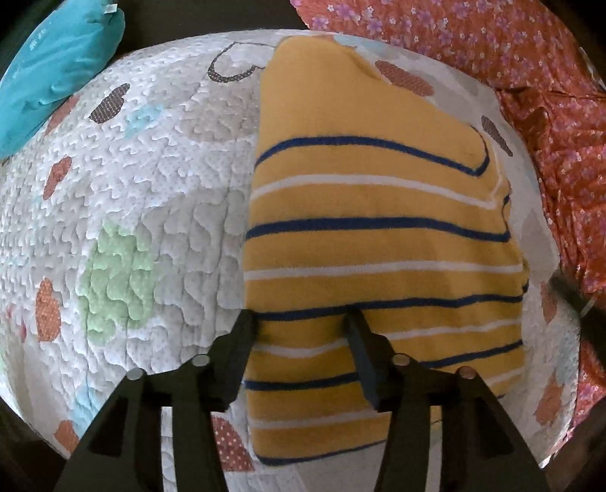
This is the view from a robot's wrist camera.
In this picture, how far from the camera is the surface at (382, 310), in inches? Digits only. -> 4.1
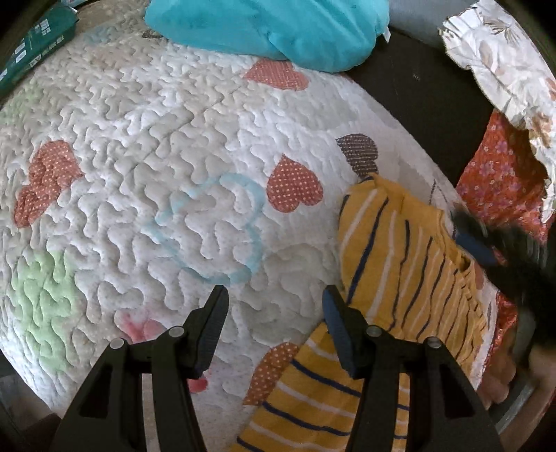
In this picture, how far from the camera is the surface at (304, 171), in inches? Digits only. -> 8.2
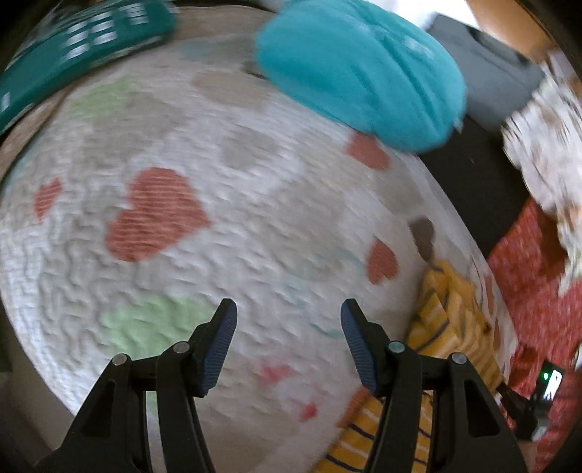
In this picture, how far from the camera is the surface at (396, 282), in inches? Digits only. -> 10.5
